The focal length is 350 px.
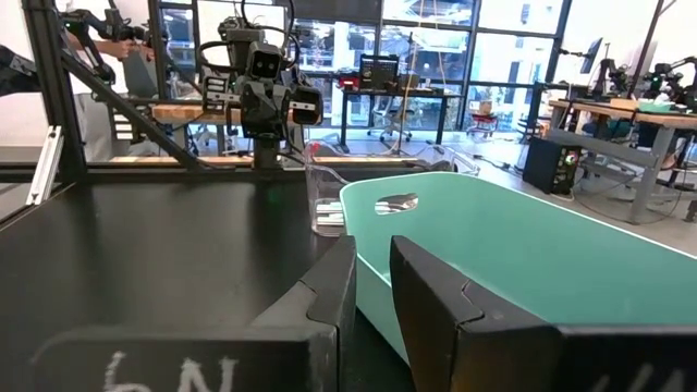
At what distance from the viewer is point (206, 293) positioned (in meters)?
0.346

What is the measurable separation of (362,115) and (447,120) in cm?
110.4

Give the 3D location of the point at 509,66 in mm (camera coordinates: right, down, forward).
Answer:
(2007, -1540, 4323)

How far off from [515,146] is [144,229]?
4218mm

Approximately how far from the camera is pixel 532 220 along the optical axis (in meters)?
0.359

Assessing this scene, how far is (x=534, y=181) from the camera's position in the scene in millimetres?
3367

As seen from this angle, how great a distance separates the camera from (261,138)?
663mm

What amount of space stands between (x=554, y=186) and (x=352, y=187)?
134.00 inches

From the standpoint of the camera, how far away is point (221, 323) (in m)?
0.310

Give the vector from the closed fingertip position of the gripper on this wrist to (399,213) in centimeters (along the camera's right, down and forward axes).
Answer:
(5.1, 0.7, 30.5)

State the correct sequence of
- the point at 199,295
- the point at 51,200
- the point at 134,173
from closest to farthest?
the point at 199,295 → the point at 51,200 → the point at 134,173

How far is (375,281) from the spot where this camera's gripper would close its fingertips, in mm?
203

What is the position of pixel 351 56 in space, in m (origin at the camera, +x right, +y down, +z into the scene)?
(0.057, -1.493, 3.875)

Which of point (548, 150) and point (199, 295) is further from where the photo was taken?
point (548, 150)

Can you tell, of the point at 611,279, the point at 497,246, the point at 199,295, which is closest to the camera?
the point at 611,279

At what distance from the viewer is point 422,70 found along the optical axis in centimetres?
412.5

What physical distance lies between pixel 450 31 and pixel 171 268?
4.421m

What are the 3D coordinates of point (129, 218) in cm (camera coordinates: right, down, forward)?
(-29.2, 3.5, 47.2)

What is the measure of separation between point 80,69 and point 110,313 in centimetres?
51.6

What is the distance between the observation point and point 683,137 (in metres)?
2.731

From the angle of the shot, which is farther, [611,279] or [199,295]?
[199,295]

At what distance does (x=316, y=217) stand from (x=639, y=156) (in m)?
3.228

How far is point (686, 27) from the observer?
3.019 metres

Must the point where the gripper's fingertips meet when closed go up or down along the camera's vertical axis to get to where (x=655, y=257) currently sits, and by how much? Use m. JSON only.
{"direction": "down", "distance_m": 0.032}

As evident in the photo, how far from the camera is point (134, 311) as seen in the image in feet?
1.038

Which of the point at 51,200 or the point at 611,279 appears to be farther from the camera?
the point at 51,200

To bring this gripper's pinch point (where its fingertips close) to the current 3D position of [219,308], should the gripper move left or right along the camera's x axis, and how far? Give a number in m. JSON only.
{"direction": "left", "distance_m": 0.128}
